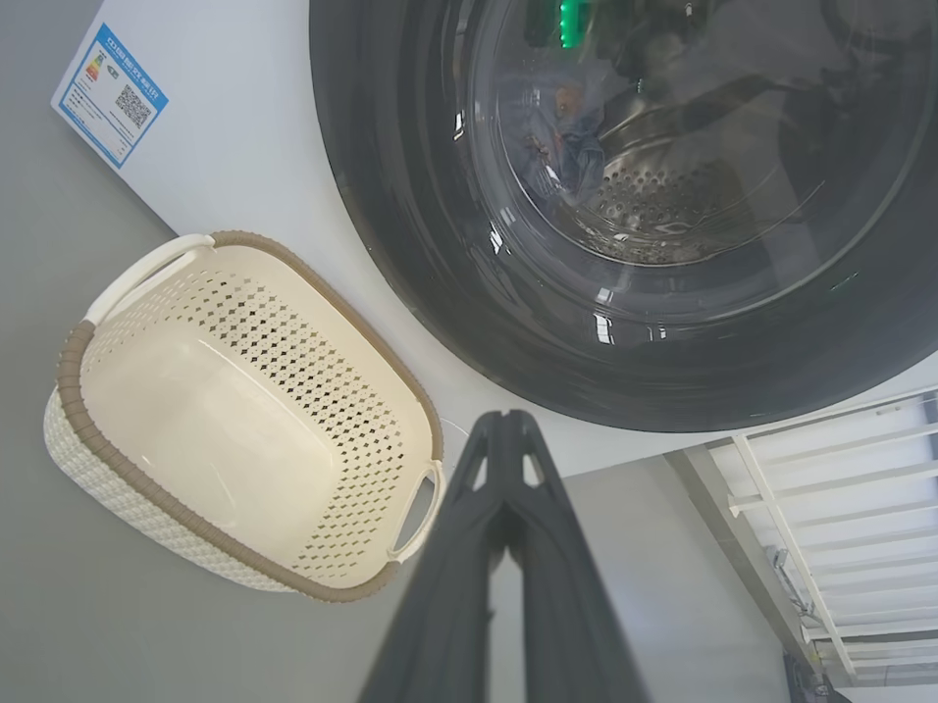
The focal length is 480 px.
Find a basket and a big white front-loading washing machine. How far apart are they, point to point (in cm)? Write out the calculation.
Basket: pixel (240, 425), depth ≈ 47.3 cm
Big white front-loading washing machine: pixel (729, 277), depth ≈ 37.6 cm
Gap in the image plane ≈ 45.9 cm
Depth gap = 47.3 - 37.6 = 9.7 cm
Total distance = √(gap in the image plane² + depth gap²) = √(45.9² + 9.7²) = 46.9 cm
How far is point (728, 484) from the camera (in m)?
1.562
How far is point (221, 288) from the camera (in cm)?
42.5
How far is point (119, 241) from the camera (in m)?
0.431
